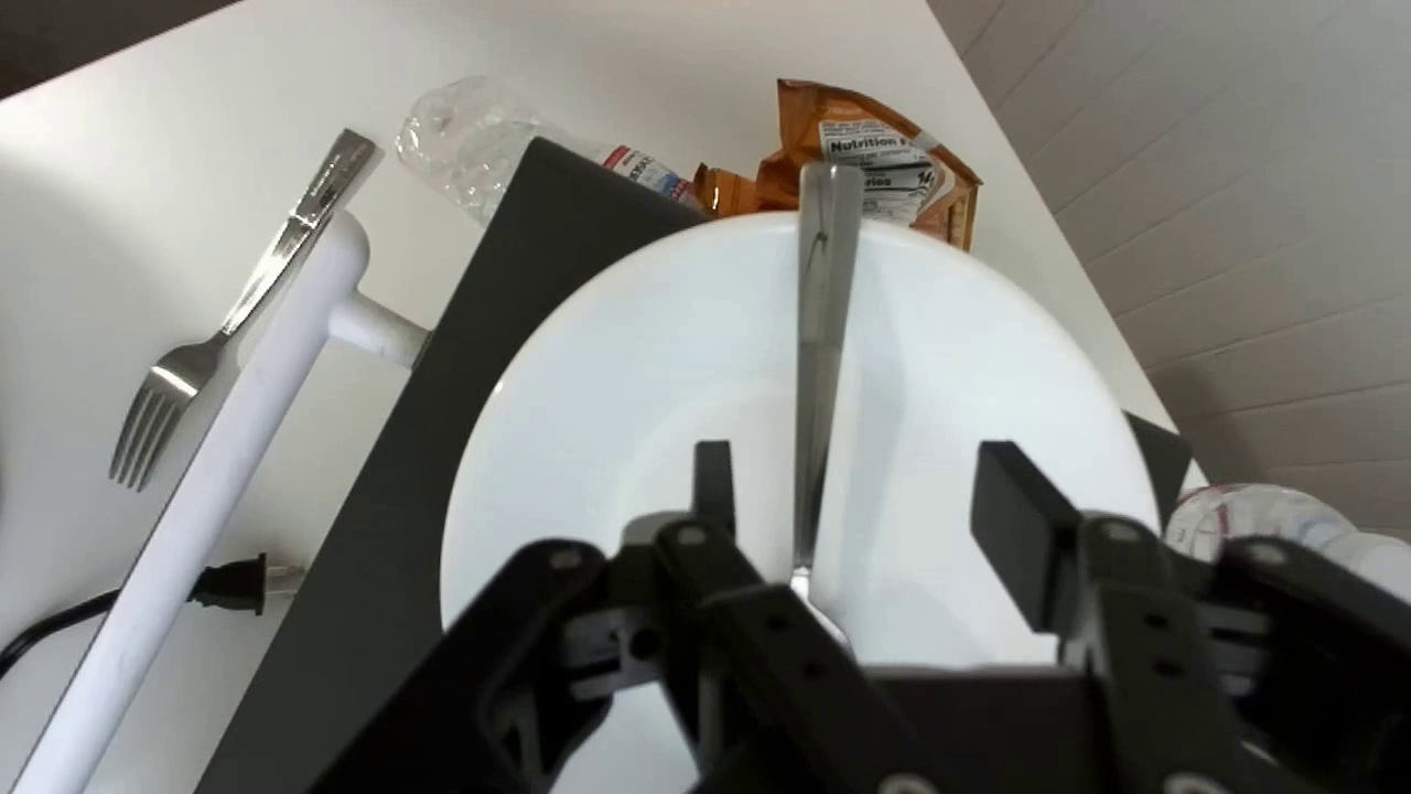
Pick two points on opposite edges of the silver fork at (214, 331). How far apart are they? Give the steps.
Physical size ≈ 20.8 cm
Endpoints: (110, 478), (356, 133)
Size in the image = √((356 − 110)² + (478 − 133)²) = 424 px
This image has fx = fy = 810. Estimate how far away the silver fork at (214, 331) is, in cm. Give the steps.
Depth = focal length × physical size / size in the image = 810 × 20.8 / 424 = 39.7 cm
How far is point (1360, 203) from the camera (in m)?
0.743
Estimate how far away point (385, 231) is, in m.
0.417
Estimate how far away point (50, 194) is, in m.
0.404
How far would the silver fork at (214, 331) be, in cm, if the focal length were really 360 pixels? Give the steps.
Depth = focal length × physical size / size in the image = 360 × 20.8 / 424 = 17.7 cm
